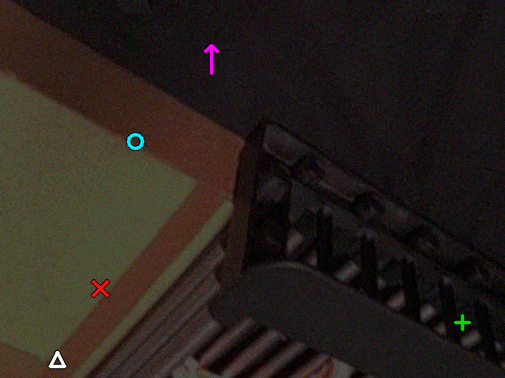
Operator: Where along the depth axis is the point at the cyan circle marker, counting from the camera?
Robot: 23.5 centimeters
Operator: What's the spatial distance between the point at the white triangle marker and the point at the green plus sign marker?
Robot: 21.3 centimeters
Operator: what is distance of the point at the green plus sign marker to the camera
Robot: 32.4 centimeters
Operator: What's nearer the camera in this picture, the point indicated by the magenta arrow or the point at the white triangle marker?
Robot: the point indicated by the magenta arrow
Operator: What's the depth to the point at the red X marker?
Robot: 34.1 centimeters
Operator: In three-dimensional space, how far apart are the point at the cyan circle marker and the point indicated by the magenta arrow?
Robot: 4.6 centimeters
